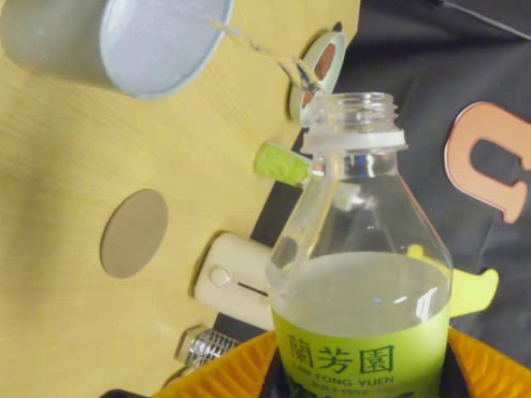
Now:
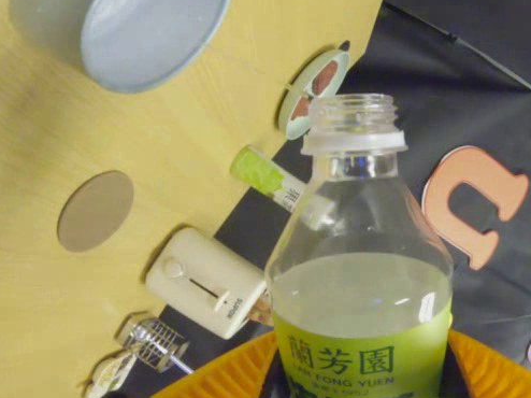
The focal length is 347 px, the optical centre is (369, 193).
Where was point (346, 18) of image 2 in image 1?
[333, 1]
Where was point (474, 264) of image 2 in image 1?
[508, 217]
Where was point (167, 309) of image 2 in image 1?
[220, 317]
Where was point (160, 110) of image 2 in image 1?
[176, 120]
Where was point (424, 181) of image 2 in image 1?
[442, 143]
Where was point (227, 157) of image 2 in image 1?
[248, 156]
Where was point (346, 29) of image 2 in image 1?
[335, 11]
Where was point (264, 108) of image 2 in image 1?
[274, 101]
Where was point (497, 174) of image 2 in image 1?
[512, 125]
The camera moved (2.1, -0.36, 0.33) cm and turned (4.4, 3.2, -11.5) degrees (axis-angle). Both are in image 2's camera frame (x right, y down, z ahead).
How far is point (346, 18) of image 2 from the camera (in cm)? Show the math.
In image 1: (333, 1)
Lens distortion: too large to triangulate
Estimated depth ≈ 63.1 cm
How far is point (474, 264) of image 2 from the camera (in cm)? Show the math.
In image 1: (508, 217)
Lens distortion: too large to triangulate
Estimated depth ≈ 84.6 cm
